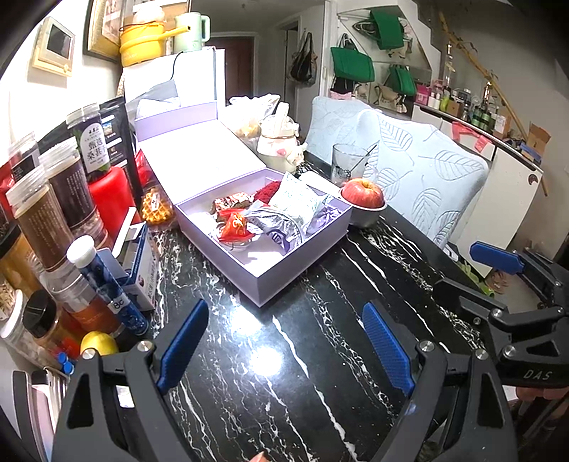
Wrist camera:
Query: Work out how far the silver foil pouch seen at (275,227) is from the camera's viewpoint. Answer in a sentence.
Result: The z-distance from the camera to the silver foil pouch seen at (275,227) is 32.4 cm.
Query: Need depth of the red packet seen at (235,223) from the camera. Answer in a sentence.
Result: The red packet seen at (235,223) has a depth from the camera of 29.9 cm.
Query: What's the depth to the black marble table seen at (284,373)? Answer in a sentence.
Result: Judging by eye, the black marble table seen at (284,373) is 20.7 cm from the camera.
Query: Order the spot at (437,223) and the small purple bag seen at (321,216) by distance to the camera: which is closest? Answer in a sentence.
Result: Between the spot at (437,223) and the small purple bag seen at (321,216), the lens is nearest to the small purple bag seen at (321,216).
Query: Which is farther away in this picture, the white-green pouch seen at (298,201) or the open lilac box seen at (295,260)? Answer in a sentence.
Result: Of the white-green pouch seen at (298,201) and the open lilac box seen at (295,260), the more remote from the camera is the white-green pouch.
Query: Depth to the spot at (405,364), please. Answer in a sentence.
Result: The camera is separated from the spot at (405,364) by 6.0 cm.
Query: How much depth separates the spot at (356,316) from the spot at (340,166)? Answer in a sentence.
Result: Relative to the camera, the spot at (340,166) is deeper than the spot at (356,316) by 18.9 cm.
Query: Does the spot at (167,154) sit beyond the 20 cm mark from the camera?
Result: yes
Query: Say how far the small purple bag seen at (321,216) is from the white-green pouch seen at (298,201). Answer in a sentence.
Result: Going straight from the small purple bag seen at (321,216) to the white-green pouch seen at (298,201) covers 4.8 cm.
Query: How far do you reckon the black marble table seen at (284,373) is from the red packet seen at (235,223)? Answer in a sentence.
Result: The distance of the black marble table seen at (284,373) from the red packet seen at (235,223) is about 20.3 cm.
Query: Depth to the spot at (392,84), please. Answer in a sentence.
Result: In camera coordinates, the spot at (392,84) has a depth of 174.5 cm.
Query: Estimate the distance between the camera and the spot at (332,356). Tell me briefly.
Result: The depth of the spot at (332,356) is 22.2 cm.
